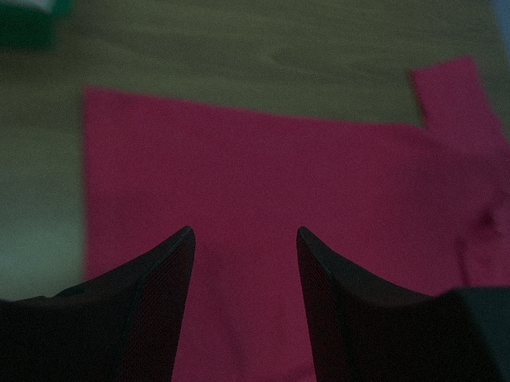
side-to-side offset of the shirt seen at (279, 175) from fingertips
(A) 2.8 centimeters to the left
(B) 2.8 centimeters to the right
B
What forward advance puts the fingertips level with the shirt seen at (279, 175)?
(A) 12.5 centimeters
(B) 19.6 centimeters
A
